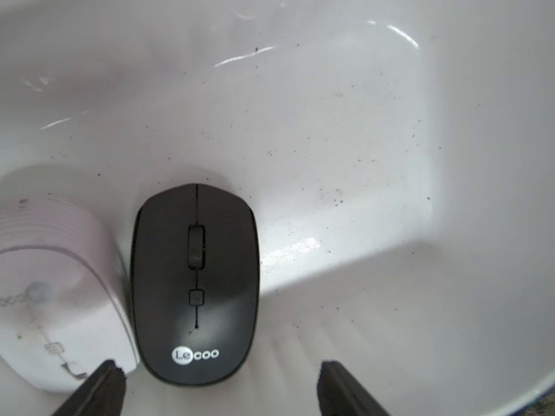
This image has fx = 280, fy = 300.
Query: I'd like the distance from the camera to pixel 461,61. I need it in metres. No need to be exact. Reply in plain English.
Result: In camera coordinates, pixel 461,61 has a depth of 0.13 m.
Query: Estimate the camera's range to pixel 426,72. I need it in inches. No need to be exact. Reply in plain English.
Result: Relative to the camera, pixel 426,72 sits at a depth of 6 in.
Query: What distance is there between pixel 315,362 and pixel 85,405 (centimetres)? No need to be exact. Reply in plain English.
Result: The real-world distance between pixel 315,362 and pixel 85,405 is approximately 11 cm.
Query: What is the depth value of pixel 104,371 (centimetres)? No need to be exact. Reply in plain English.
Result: Pixel 104,371 appears at a camera distance of 7 cm.
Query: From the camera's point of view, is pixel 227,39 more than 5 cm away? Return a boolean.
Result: True
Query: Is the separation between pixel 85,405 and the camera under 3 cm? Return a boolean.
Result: False
